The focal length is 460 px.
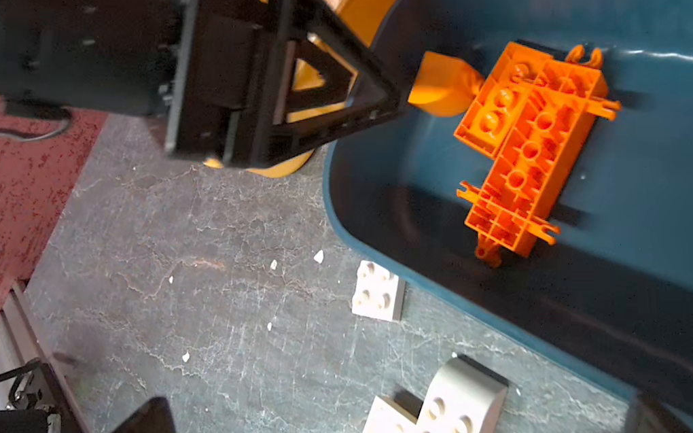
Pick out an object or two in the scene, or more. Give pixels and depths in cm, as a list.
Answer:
- white block (435, 432): 23.5 cm

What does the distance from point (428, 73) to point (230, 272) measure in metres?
0.238

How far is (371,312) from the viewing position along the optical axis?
0.292 m

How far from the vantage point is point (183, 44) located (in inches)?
5.78

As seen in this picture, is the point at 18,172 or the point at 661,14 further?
the point at 18,172

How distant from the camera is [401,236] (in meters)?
0.287

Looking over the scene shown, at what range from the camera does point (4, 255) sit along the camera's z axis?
0.718 meters

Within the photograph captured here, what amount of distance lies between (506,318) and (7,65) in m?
0.188

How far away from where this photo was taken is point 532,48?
262mm

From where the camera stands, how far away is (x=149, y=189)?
547 millimetres

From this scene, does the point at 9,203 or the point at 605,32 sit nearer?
the point at 605,32

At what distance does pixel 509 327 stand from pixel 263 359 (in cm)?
22.6

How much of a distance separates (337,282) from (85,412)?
1.091 feet

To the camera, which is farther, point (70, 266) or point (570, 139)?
point (70, 266)

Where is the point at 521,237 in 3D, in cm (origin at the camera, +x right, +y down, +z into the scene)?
(8.8, 0.9, 22.1)

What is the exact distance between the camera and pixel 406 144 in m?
0.300

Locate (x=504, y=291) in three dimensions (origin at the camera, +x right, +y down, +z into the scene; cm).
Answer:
(8.5, 3.6, 24.0)

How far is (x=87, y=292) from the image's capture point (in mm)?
574
